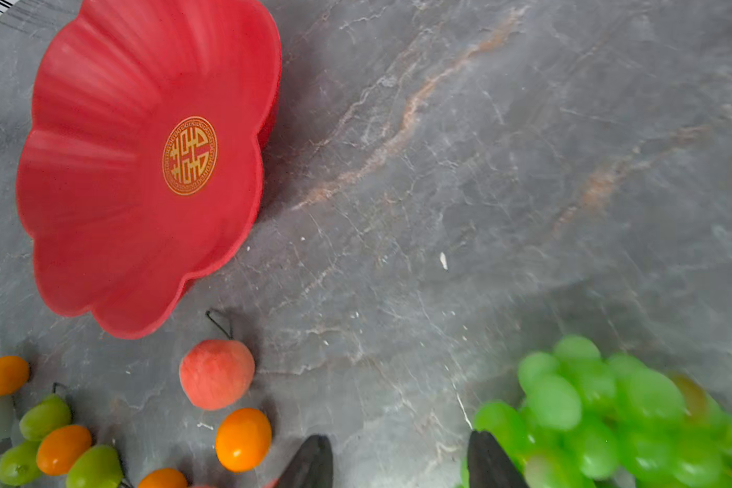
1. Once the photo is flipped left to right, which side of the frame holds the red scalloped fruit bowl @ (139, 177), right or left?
right
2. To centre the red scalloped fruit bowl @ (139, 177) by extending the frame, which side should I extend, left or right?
left
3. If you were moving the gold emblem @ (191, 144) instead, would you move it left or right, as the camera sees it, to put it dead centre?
right
